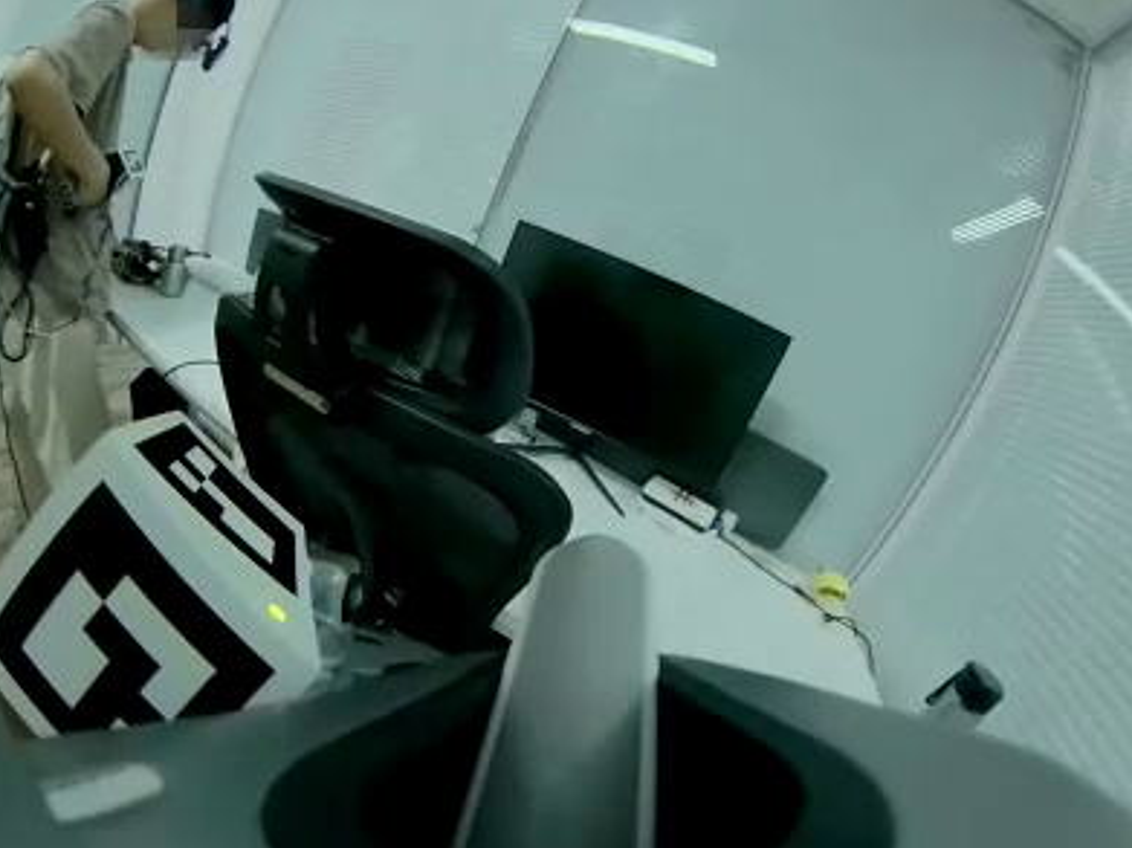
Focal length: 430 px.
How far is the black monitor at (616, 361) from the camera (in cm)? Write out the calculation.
Physical span ≈ 34.9 cm
Opposite edges: (586, 426), (657, 277)
Span in pixels = sqrt((657 - 586)^2 + (426 - 277)^2) = 165 px
Depth = focal length * physical span / span in pixels = 430 * 34.9 / 165 = 91.0 cm
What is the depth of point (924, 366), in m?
0.840
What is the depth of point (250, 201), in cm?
129.3
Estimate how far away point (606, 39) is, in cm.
88.8
